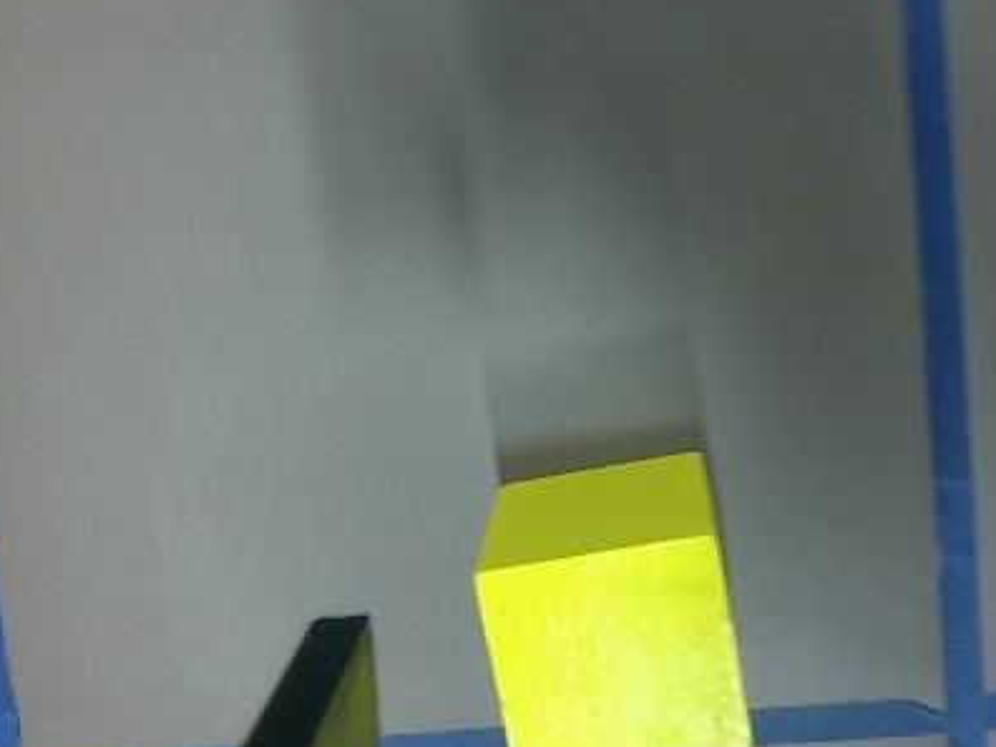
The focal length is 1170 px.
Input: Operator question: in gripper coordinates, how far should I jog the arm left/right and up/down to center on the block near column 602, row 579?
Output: left 0.8 in and down 0.9 in
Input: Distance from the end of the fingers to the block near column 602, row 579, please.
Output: 3.1 in
